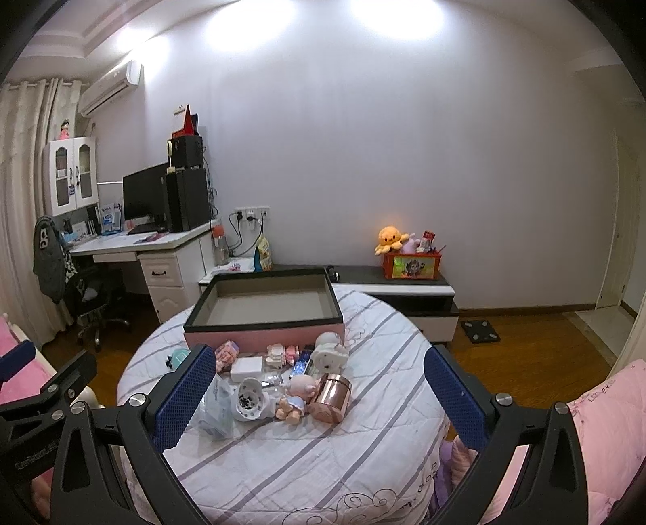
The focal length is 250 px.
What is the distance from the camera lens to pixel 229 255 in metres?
1.674

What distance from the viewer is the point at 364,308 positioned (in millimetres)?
532

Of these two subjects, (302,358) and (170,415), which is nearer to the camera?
(170,415)

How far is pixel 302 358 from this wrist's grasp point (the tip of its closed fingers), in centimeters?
27.3

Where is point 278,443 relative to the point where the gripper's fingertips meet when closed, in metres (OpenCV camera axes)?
(-0.048, 0.163, 0.119)

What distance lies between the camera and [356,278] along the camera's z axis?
1.430m

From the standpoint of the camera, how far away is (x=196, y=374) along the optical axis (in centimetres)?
8.6

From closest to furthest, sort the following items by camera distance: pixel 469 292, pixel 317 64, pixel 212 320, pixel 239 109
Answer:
pixel 212 320 → pixel 317 64 → pixel 239 109 → pixel 469 292

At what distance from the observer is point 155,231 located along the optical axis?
141.3 centimetres

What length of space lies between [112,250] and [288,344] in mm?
1489

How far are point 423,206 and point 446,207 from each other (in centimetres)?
16.3

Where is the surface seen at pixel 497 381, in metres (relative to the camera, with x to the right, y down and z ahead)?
(1.011, 0.588, 1.048)

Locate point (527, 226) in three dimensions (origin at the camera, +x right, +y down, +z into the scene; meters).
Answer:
(1.563, -0.378, 1.348)

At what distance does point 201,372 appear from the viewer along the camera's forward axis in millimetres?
91

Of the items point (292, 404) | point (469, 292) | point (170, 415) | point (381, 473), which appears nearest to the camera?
point (170, 415)

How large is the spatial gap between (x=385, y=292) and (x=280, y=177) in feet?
3.068

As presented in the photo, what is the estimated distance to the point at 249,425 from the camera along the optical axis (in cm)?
27.2

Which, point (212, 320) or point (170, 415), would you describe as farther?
point (212, 320)

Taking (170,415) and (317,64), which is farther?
(317,64)

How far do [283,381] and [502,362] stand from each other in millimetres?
1497

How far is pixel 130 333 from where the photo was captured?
1.519 m

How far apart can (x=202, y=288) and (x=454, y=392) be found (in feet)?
4.914

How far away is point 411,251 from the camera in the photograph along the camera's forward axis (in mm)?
1360

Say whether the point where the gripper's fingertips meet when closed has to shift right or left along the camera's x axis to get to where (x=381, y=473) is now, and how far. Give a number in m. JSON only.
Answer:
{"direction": "right", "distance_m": 0.068}

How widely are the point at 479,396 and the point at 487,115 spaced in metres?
1.866

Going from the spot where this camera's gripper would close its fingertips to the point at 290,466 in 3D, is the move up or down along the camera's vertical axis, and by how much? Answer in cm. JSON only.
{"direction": "down", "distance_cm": 17.4}

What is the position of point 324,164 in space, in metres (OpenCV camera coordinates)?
(0.040, -0.676, 1.402)
